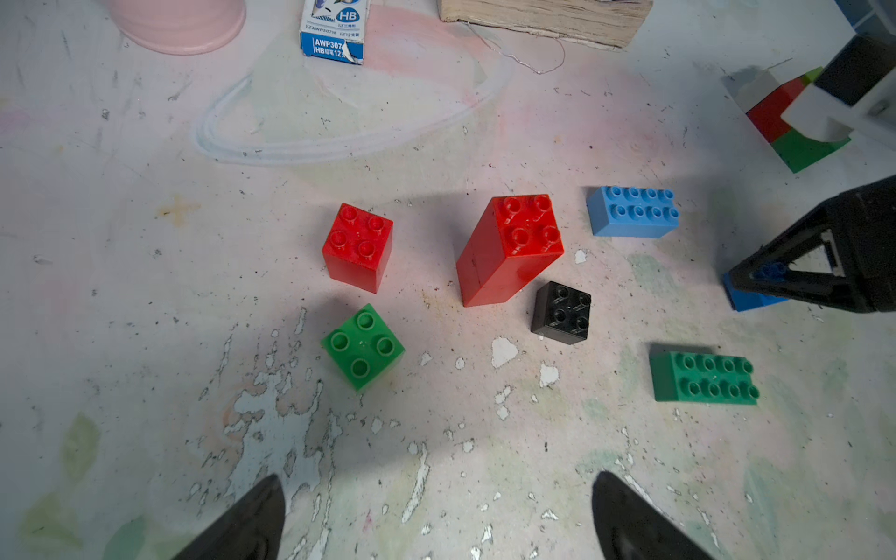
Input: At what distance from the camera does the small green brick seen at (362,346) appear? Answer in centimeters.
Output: 16.4 cm.
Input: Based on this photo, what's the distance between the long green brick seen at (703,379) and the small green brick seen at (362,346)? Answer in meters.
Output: Estimated: 0.231 m.
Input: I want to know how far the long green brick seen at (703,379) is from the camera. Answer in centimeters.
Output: Roughly 21.8 cm from the viewpoint.
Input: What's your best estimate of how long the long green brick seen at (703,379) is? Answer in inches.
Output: 2.7 in, roughly.
